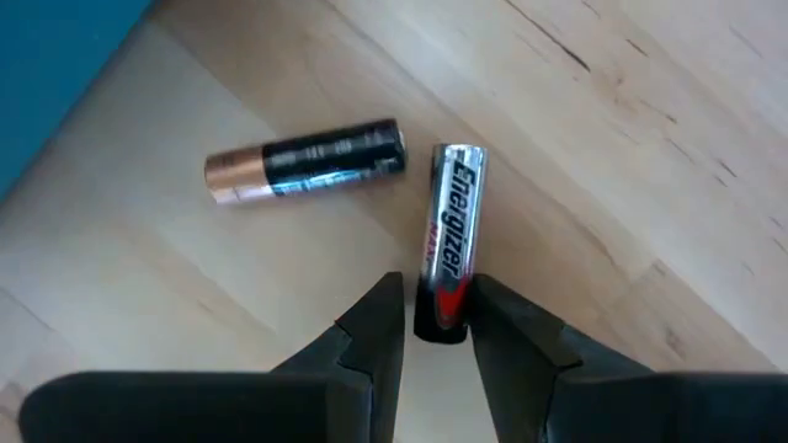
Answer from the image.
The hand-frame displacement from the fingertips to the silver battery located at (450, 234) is 0.1 centimetres to the right, 2.1 centimetres up and 0.9 centimetres back.
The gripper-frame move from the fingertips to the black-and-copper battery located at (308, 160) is 3.3 centimetres to the left, 3.6 centimetres up and 0.3 centimetres forward.
